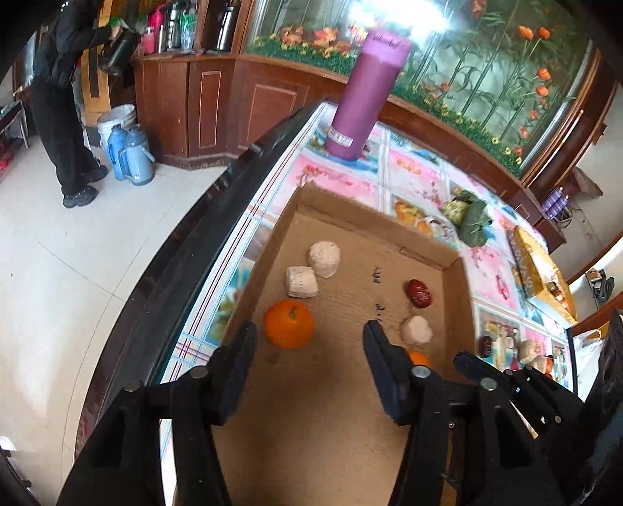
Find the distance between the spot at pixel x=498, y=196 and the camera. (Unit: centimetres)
It's roughly 111.8 centimetres from the lens.
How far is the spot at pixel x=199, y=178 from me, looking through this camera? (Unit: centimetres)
Roughly 128.6 centimetres from the viewpoint.
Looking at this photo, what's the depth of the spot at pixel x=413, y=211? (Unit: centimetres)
32.9 centimetres from the camera.
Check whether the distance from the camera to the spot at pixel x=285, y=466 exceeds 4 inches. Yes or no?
yes
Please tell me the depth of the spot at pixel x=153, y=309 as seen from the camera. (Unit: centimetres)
It's 16.1 centimetres away.
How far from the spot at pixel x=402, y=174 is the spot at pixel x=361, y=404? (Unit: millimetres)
That's roughly 372 millimetres.
